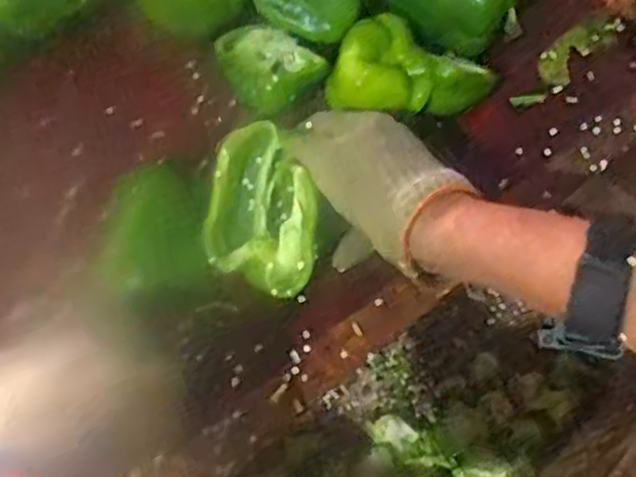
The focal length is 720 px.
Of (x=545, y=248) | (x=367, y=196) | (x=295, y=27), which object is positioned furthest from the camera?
(x=295, y=27)

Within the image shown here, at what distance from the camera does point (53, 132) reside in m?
0.489

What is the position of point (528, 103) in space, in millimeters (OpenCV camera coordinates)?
(142, -91, 485)

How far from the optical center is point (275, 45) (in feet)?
1.537

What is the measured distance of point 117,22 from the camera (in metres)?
0.492

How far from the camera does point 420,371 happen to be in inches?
29.73

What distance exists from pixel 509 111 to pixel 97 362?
315 millimetres

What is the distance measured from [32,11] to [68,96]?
5.9 cm

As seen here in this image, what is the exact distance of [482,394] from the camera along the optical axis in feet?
2.374

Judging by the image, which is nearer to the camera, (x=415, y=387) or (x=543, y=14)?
(x=543, y=14)

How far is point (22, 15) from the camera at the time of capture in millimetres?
475

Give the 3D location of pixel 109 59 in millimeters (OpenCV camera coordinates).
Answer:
(-143, -123, 496)

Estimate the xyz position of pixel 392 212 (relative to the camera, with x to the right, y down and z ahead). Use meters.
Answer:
(0.038, -0.013, 0.365)

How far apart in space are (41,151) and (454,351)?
17.79 inches

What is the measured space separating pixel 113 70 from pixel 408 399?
17.63 inches

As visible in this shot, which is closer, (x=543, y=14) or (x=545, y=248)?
(x=545, y=248)

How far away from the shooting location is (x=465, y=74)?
0.450 meters

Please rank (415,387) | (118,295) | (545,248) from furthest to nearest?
(415,387) → (118,295) → (545,248)

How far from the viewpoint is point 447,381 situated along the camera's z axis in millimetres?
742

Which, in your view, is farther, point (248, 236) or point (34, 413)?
point (248, 236)

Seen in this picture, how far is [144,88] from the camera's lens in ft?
1.655

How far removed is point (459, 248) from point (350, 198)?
6.6 cm

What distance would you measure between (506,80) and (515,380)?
34.5 cm
